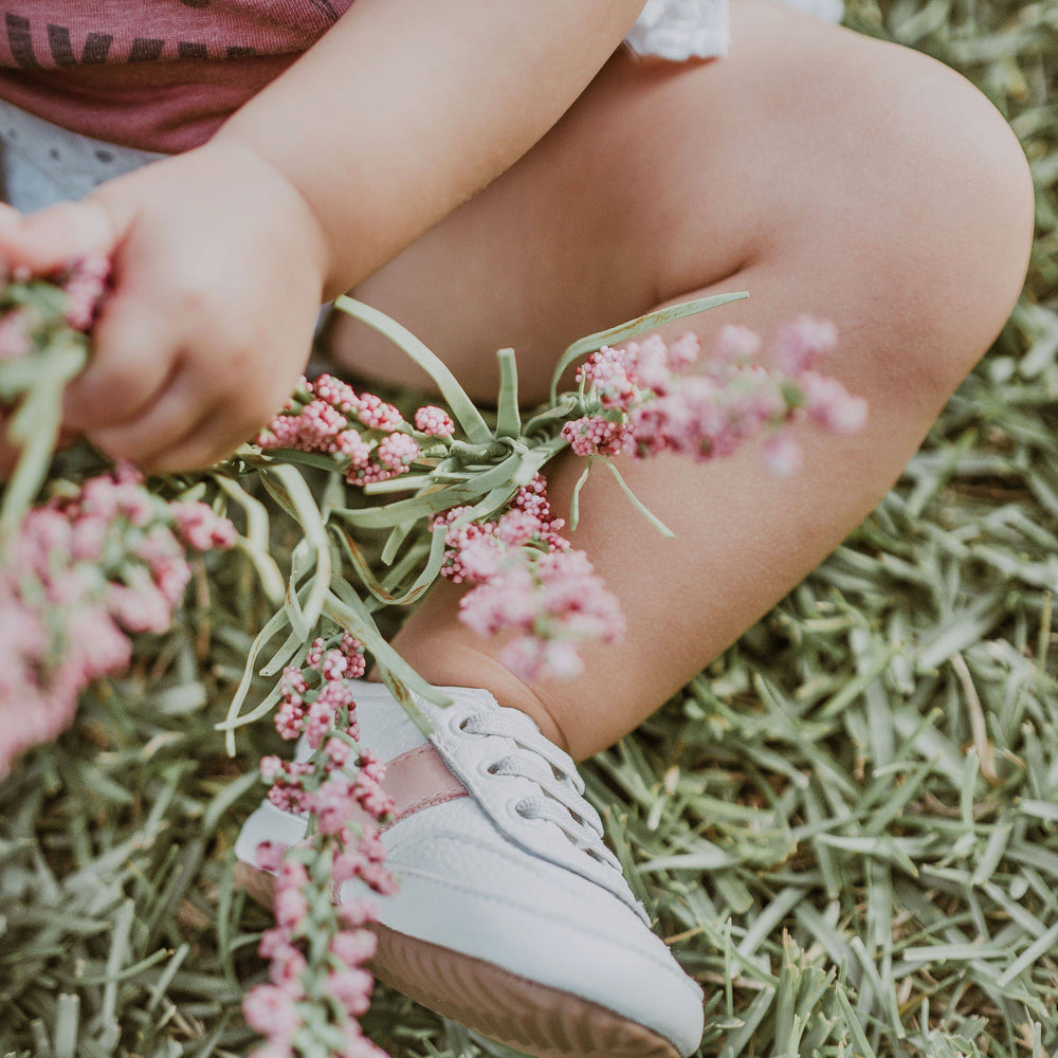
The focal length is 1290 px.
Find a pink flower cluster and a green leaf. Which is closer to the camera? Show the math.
Pink flower cluster: pixel (712, 397), depth ~ 26.5 cm
Green leaf: pixel (636, 329), depth ~ 33.3 cm
Comparison: 26.5 < 33.3
Closer to the camera: pink flower cluster
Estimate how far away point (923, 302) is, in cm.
40.7
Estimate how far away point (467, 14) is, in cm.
33.8
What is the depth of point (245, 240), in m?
0.30
